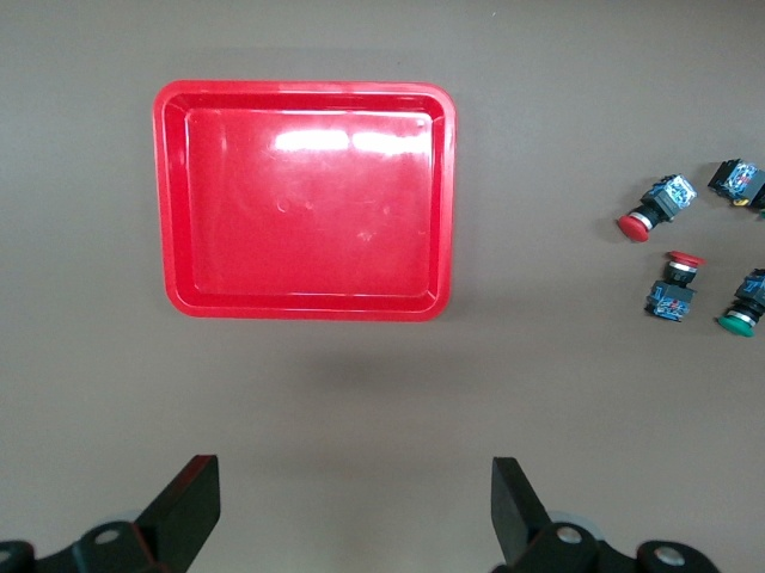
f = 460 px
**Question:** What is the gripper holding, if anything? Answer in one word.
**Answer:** Nothing

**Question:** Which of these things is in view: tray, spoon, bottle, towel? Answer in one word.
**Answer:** Tray

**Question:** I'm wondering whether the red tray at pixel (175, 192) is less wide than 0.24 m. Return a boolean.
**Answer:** false

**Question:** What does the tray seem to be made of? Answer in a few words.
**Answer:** Shiny plastic

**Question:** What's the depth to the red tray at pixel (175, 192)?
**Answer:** Approximately 0.527 m.

